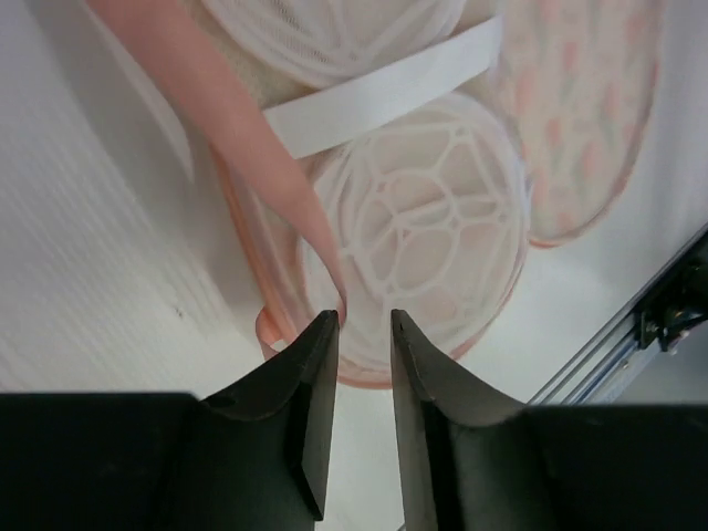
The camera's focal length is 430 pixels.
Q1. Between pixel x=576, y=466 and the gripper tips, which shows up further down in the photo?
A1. Pixel x=576, y=466

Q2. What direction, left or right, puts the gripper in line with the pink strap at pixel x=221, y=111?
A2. Left

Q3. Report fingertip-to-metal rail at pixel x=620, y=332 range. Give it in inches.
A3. 17.4 inches

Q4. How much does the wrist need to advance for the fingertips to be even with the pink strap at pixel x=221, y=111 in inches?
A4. 2.9 inches

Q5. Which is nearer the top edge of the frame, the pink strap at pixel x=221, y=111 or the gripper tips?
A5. The pink strap at pixel x=221, y=111

